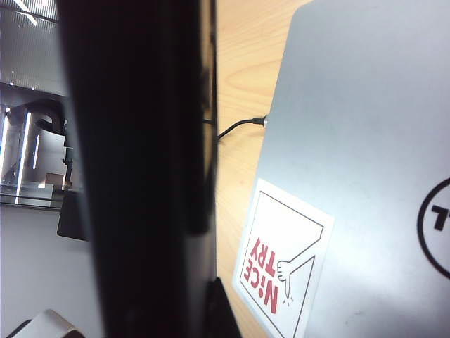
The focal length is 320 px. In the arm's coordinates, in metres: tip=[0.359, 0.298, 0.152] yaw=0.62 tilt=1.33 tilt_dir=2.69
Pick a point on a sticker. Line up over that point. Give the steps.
Sticker: pixel (286, 235)
Where the gripper would land: (403, 308)
Error right in the image ≈ -0.073 m
Error up in the image ≈ 0.047 m
Image right, in the arm's axes = (cos(yaw), sin(yaw)) = (cos(0.62), sin(0.62)) = (0.814, 0.581)
Image up, in the arm's axes = (-sin(yaw), cos(yaw)) = (-0.581, 0.814)
Move = error right × image right + error up × image up = -0.073 × (0.814, 0.581) + 0.047 × (-0.581, 0.814) = (-0.087, -0.004) m
New position = tip + move = (0.359, 0.298) + (-0.087, -0.004) = (0.272, 0.294) m
Distance to move = √((-0.087)² + (-0.004)²) = 0.087 m
Lined up before the move (within 0.02 m)? 0.087 ≥ 0.02, so no
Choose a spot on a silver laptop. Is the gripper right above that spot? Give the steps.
Silver laptop: pixel (356, 144)
Where the gripper would land: (403, 308)
Error right in the image ≈ -0.003 m
Error up in the image ≈ 0.078 m
Image right, in the arm's axes = (cos(yaw), sin(yaw)) = (cos(0.62), sin(0.62)) = (0.814, 0.581)
Image up, in the arm's axes = (-sin(yaw), cos(yaw)) = (-0.581, 0.814)
Move = error right × image right + error up × image up = -0.003 × (0.814, 0.581) + 0.078 × (-0.581, 0.814) = (-0.048, 0.062) m
New position = tip + move = (0.359, 0.298) + (-0.048, 0.062) = (0.311, 0.360) m
Distance to move = √((-0.048)² + 0.062²) = 0.078 m
Lined up (within 0.02 m)? 0.078 ≥ 0.02, so no
